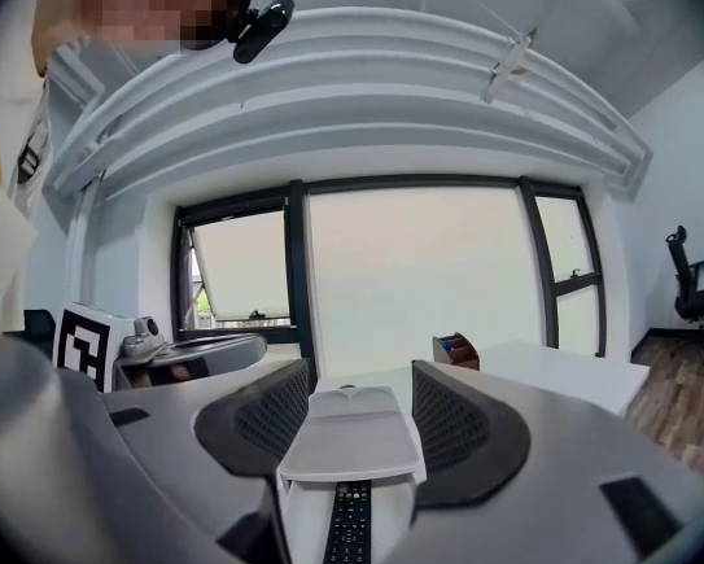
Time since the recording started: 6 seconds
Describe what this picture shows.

A wide-angle view from a gripper shows its two dark textured jaws around a light grey tray-like object, with a black remote in front, a white table and dark-framed windows behind.

Between point x=205, y=221 and the spot near x=350, y=436, how far is it? Round it.

Roughly 56 inches.

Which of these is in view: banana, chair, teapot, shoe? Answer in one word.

Chair

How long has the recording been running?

The recording has been running for 6 seconds.

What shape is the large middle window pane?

Roughly rectangular

how far away is point x=294, y=265 from the camera in this shot
Round it.

Roughly 41 inches.

How far from the camera would you say the spot near x=350, y=436 is? Round it.

Roughly 11 inches.

